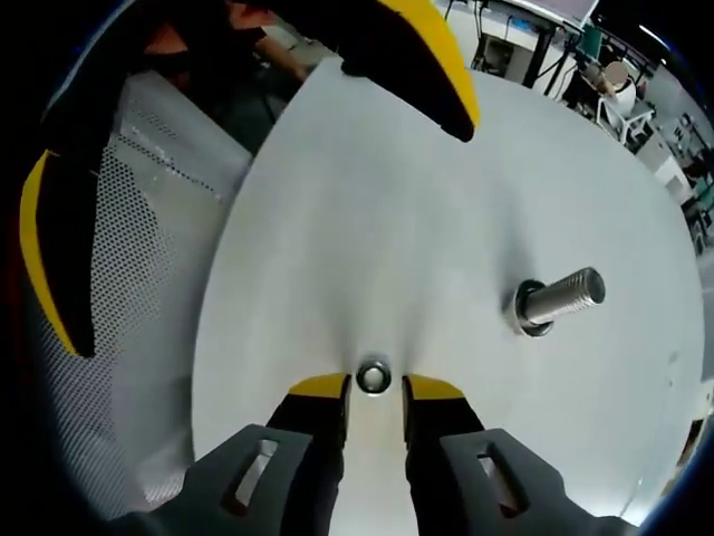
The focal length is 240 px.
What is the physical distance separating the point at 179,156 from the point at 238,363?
6.38 inches

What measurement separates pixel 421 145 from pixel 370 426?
0.680 feet

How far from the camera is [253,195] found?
6.51 inches

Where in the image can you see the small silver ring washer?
[374,377]

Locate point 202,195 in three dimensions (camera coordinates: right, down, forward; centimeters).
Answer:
(-13.5, -6.3, 15.2)

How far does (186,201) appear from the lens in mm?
141

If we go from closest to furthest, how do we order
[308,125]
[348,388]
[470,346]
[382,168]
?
1. [348,388]
2. [470,346]
3. [382,168]
4. [308,125]

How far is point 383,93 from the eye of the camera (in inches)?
8.13

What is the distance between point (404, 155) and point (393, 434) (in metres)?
0.195

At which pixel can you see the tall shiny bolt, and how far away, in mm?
(557,299), 86 mm

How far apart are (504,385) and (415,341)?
6.6cm

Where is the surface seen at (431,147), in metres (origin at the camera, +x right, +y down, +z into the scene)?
(0.053, -0.105, 0.174)

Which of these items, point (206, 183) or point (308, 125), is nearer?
point (206, 183)

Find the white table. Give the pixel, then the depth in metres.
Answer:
(335, 222), 0.153 metres

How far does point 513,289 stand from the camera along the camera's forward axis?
13.4 centimetres

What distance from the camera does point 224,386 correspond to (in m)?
0.121

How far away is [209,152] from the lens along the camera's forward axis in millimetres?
147

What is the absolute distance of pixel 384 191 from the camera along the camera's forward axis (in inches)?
6.31

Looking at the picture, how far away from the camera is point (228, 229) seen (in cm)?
15.7

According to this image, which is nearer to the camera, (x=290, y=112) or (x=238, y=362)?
(x=238, y=362)
